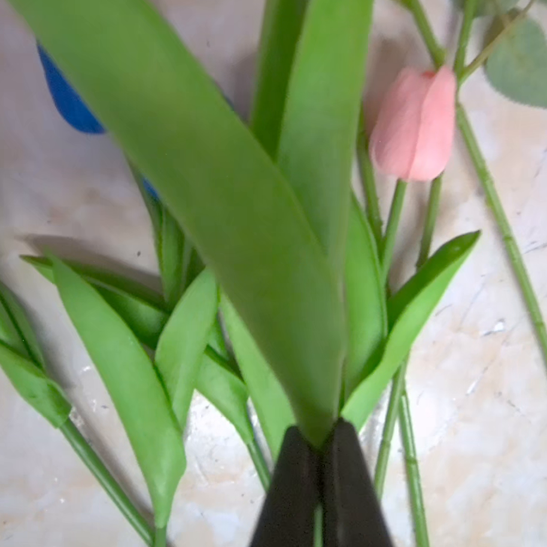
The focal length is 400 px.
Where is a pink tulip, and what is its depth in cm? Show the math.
Pixel: (414, 130)
Edge pixels: (411, 181), (414, 69)
Size in the image = √((414 − 411)² + (181 − 69)²) = 112 px
Actual size ≈ 4.2 cm
Depth = focal length × actual size ÷ size in the image = 400 × 4.2 ÷ 112 = 15.0 cm
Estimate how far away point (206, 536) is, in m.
0.182
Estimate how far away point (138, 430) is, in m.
0.148
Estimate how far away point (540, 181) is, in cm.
21.1
